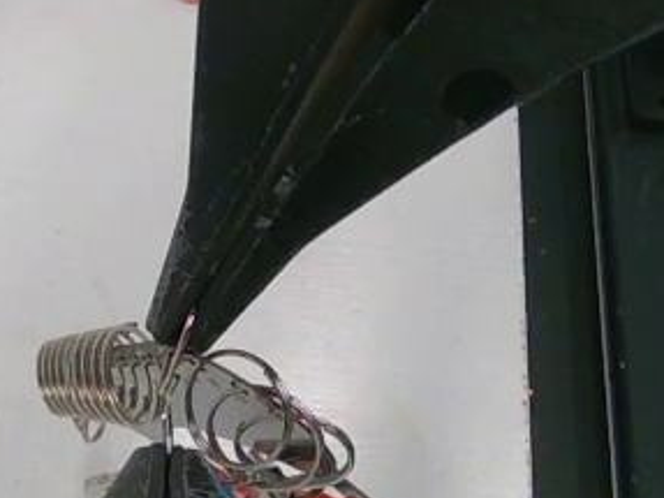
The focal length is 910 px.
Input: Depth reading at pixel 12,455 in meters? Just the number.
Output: 0.356
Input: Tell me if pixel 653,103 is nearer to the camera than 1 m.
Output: yep
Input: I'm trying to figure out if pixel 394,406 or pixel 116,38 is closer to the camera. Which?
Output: pixel 394,406
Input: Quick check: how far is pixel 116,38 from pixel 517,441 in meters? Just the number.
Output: 0.279
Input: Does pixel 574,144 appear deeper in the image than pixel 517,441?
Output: yep
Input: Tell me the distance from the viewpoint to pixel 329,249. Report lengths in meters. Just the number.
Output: 0.416
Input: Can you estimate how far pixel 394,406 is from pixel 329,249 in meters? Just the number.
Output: 0.079
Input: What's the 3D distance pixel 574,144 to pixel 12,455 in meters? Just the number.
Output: 0.293
